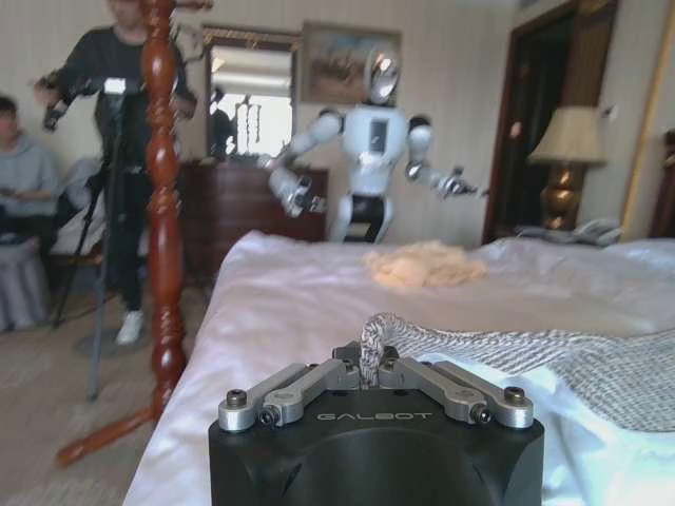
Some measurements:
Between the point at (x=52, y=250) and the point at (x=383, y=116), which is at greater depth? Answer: point at (x=52, y=250)
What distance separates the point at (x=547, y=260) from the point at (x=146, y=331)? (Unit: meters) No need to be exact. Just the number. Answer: 2.0
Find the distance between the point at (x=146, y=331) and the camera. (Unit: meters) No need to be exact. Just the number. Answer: 2.3
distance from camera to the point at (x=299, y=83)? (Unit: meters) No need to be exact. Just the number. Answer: 3.3
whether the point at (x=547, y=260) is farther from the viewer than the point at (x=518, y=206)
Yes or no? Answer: No.
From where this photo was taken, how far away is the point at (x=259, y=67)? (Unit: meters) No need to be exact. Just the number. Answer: 3.2
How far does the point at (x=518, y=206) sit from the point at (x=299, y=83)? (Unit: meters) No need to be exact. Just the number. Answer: 2.2
